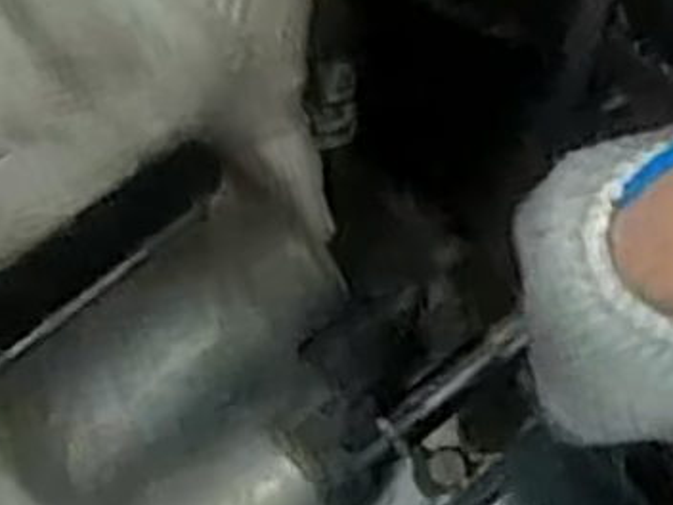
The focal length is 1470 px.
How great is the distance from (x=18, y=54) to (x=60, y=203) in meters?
0.040

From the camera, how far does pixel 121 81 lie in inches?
15.05

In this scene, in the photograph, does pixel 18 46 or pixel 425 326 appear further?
pixel 425 326

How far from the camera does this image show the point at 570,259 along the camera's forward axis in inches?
14.28

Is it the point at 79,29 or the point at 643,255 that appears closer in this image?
the point at 643,255

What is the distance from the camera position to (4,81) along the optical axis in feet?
1.252

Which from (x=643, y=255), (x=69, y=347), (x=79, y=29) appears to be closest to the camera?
(x=643, y=255)

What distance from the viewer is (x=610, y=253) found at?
0.343 m

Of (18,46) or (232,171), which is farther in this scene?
(232,171)

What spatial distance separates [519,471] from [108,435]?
0.485ft

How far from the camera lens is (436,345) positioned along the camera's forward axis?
1.650ft

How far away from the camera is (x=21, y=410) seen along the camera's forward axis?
41.2cm

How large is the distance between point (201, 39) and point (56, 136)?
0.046 metres

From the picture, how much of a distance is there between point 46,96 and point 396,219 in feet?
0.550

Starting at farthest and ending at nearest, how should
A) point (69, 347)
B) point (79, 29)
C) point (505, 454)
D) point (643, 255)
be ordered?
point (505, 454) > point (69, 347) > point (79, 29) > point (643, 255)

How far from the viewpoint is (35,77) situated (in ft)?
1.252

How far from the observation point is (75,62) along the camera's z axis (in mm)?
381

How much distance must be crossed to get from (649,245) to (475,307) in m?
0.175

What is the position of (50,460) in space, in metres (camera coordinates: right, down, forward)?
(-0.079, 0.058, 0.404)

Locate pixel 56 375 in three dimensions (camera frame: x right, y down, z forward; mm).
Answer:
(-81, 36, 421)

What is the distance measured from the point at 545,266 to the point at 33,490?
151 millimetres

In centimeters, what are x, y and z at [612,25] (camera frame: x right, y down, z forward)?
(7.5, -6.1, 40.7)

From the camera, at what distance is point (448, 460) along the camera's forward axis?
1.571 feet
